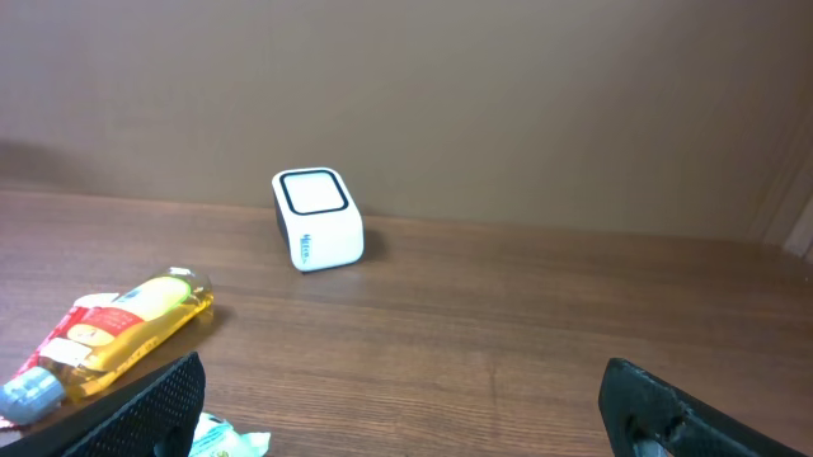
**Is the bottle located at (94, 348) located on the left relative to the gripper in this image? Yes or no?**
Yes.

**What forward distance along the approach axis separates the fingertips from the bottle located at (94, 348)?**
Around 16.3 cm.

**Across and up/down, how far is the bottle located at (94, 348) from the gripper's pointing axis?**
22.9 cm left, 13.6 cm down.

